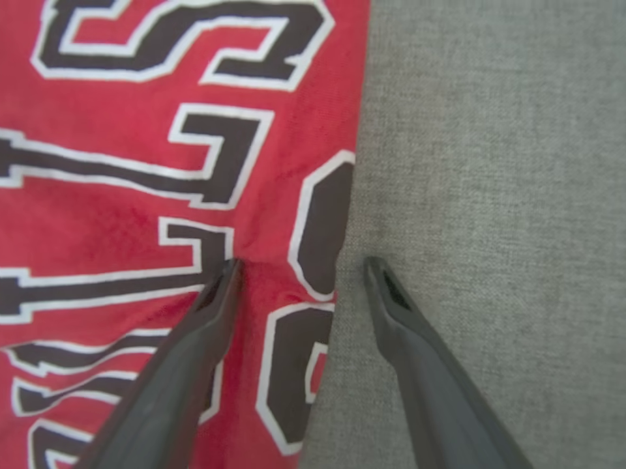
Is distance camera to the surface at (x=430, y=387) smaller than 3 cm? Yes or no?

no

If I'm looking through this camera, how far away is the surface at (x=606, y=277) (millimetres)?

Depth: 86 mm.

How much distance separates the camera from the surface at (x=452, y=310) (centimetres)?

9.2 cm or so.

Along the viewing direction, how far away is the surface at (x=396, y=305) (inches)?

It's roughly 3.4 in from the lens.

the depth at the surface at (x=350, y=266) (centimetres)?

Somewhere near 9.8 cm.

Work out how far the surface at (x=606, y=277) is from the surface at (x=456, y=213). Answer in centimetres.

Best guess: 4.4 cm.

